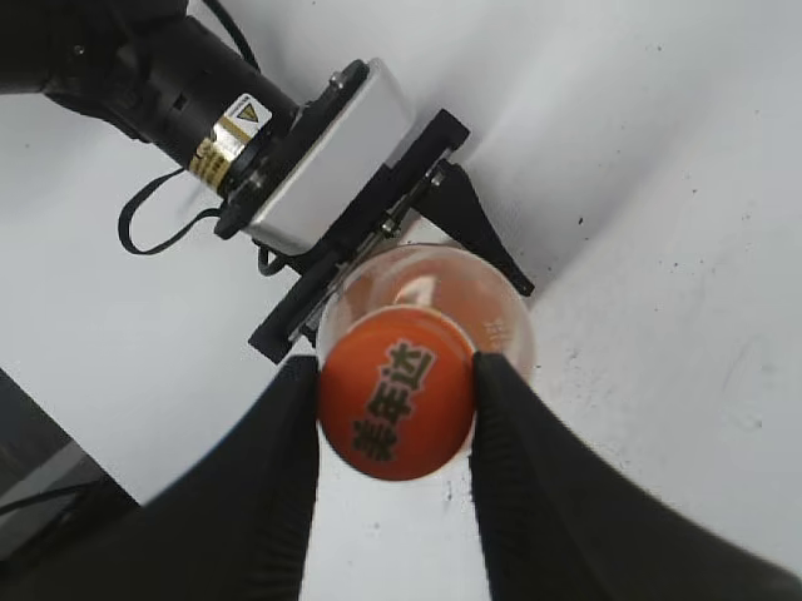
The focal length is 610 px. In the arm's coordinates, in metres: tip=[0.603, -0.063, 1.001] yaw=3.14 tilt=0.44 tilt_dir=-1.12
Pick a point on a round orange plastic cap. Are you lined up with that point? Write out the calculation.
Round orange plastic cap: at (397, 396)
Spot straight below the gripper: (397, 406)
Error right in the picture ≈ 0.003 m
Error up in the picture ≈ 0.006 m
Picture right, in the arm's axes = (cos(yaw), sin(yaw)) = (cos(3.14), sin(3.14)) = (-1.000, 0.002)
Picture up, in the arm's axes = (-sin(yaw), cos(yaw)) = (-0.002, -1.000)
Move = error right × picture right + error up × picture up = 0.003 × (-1.000, 0.002) + 0.006 × (-0.002, -1.000) = (-0.003, -0.006) m
Target = tip + move = (0.603, -0.063) + (-0.003, -0.006) = (0.600, -0.069) m
Length of the move = √((-0.003)² + (-0.006)²) = 0.007 m
Lined up (within 0.02 m)? 0.007 < 0.02, so yes
